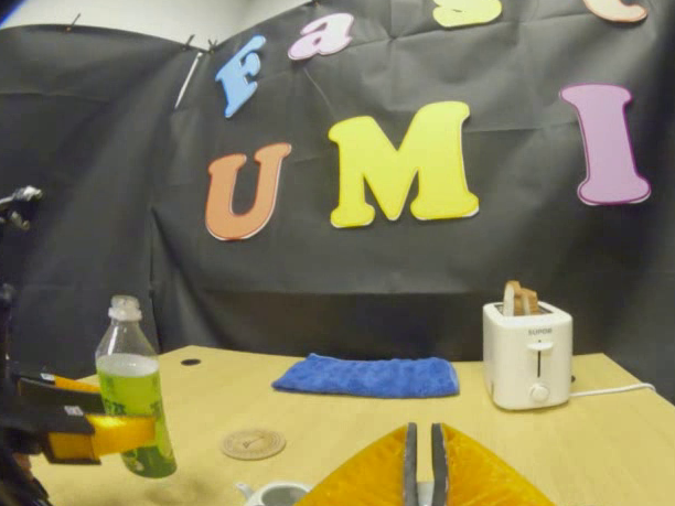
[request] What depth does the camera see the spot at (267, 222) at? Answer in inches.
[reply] It's 37.4 inches away.
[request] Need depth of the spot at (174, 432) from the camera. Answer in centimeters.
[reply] The spot at (174, 432) sits about 44.2 centimeters away.
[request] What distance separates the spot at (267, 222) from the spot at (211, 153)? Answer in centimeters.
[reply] Looks like 43.6 centimeters.
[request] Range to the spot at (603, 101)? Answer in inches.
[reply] Approximately 19.5 inches.
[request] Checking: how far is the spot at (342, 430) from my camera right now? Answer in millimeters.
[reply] That's 452 millimeters.
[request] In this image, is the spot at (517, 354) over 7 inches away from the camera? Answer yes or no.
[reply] yes
